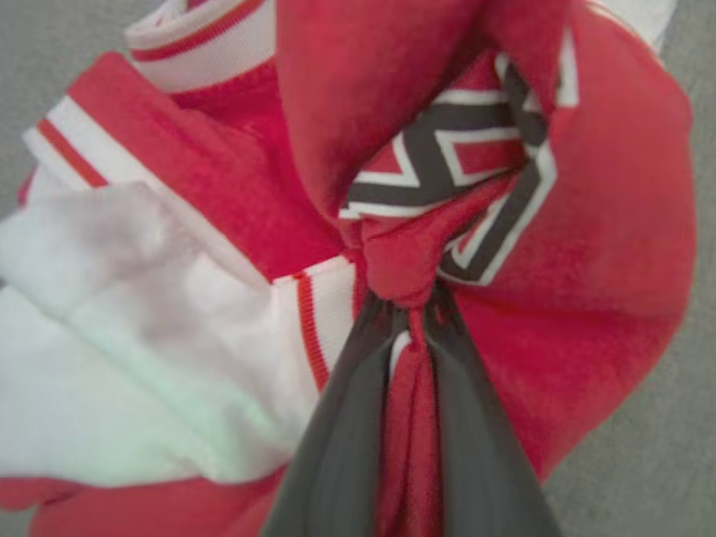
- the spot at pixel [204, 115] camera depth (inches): 4.5
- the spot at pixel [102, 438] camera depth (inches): 4.2
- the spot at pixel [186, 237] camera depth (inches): 4.3
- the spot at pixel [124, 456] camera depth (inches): 4.2
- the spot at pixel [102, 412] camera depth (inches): 4.2
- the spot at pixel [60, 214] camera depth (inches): 3.8
